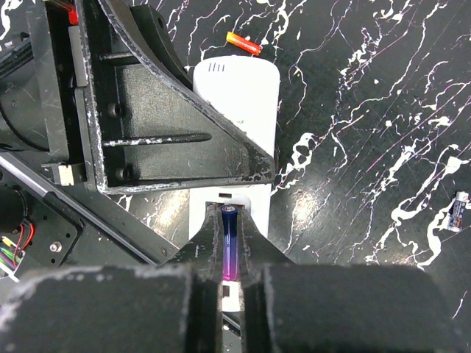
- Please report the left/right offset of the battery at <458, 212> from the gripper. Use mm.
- Just about 233 mm to the right.
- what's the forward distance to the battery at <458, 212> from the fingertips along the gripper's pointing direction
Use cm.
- 8.3 cm or so.
